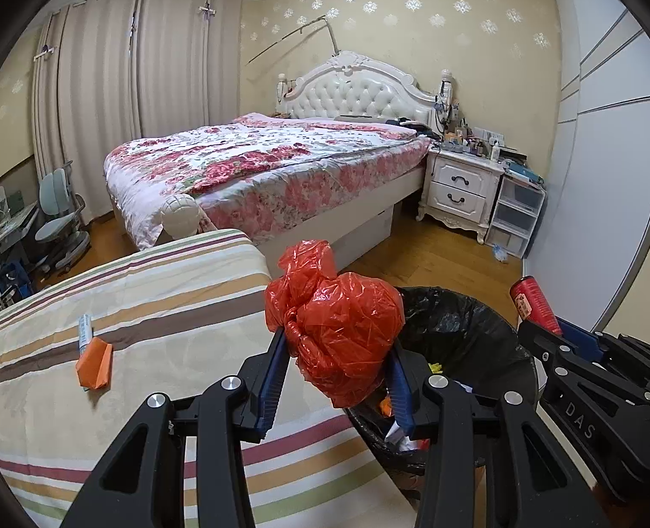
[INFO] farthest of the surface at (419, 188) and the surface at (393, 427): surface at (419, 188)
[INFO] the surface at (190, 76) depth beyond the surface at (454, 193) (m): 0.47
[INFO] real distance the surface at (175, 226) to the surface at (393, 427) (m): 0.54
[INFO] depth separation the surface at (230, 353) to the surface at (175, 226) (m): 0.29
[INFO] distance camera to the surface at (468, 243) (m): 1.59
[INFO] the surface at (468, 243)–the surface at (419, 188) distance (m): 0.53
